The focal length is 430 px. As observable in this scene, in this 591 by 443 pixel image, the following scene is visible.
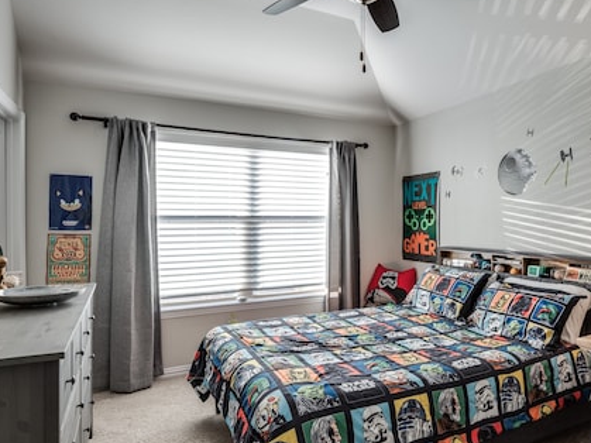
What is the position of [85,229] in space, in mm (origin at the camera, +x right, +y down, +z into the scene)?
(-1710, 70, 3828)

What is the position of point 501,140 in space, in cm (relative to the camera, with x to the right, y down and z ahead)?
(178, -70, 352)

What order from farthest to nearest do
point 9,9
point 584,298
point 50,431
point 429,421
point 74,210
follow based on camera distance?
1. point 74,210
2. point 9,9
3. point 584,298
4. point 429,421
5. point 50,431

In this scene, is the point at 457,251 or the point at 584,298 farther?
the point at 457,251

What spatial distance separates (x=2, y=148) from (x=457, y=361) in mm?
3475

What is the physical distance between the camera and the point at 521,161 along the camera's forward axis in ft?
10.9

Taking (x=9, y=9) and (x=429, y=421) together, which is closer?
(x=429, y=421)

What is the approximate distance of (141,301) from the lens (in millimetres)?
3849

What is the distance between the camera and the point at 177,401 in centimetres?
347

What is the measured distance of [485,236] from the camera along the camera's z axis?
3.67 m

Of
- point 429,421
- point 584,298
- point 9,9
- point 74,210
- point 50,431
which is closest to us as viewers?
point 50,431

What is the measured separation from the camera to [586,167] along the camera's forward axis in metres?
2.83

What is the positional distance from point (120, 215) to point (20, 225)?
0.67 meters

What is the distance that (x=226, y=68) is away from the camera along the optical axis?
3.97 m

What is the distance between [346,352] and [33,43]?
3.23 m

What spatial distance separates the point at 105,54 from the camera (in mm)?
3697

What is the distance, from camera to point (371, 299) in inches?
178

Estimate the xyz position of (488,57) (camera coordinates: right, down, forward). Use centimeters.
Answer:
(155, -132, 329)

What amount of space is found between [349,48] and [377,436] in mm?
3357

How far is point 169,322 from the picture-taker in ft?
13.4

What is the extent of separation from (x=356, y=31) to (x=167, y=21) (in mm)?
1589

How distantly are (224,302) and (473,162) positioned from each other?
2714mm

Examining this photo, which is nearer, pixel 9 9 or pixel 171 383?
pixel 9 9
